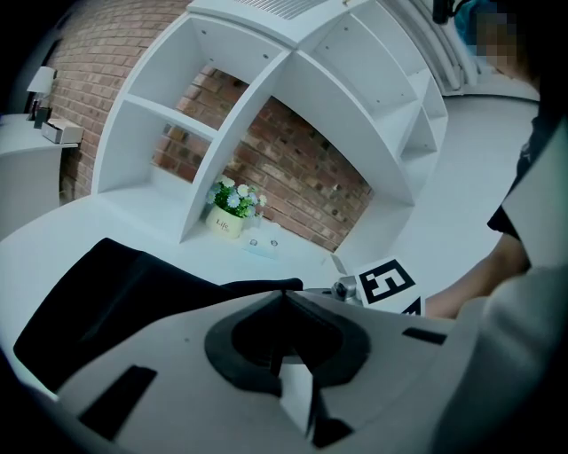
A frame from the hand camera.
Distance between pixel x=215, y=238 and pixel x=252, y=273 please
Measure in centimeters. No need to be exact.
roughly 15 centimeters

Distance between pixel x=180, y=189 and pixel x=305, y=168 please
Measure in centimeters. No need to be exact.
roughly 51 centimeters

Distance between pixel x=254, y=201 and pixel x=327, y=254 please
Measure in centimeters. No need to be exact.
roughly 52 centimeters

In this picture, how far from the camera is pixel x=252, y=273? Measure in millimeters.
roughly 343 millimeters

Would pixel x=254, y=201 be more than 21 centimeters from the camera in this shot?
yes

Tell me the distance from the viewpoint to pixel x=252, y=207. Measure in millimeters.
roughly 425 millimeters

